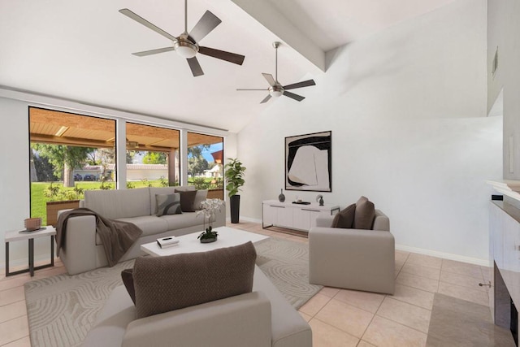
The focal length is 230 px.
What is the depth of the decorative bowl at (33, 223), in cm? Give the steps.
Edge pixels: (24, 224), (41, 224)
True size ≈ 22.7 cm
Size in pixels = 41 - 24 = 17 px
Distance from the camera = focal length · true size / size in pixels = 230 · 22.7 / 17 = 307.1 cm
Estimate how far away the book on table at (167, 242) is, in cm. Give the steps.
Edge pixels: (157, 243), (178, 239)
True size ≈ 26.1 cm
Size in pixels = √((178 - 157)² + (243 - 239)²) = 21 px
Distance from the camera = focal length · true size / size in pixels = 230 · 26.1 / 21 = 285.9 cm
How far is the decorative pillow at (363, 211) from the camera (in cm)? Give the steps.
Edge pixels: (364, 196), (360, 229)
True size ≈ 37.0 cm
Size in pixels = √((364 - 360)² + (229 - 196)²) = 33 px
Distance from the camera = focal length · true size / size in pixels = 230 · 37.0 / 33 = 257.9 cm
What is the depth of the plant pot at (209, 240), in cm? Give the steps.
Edge pixels: (199, 241), (217, 239)
True size ≈ 21.6 cm
Size in pixels = √((217 - 199)² + (241 - 239)²) = 18 px
Distance from the camera = focal length · true size / size in pixels = 230 · 21.6 / 18 = 276.0 cm
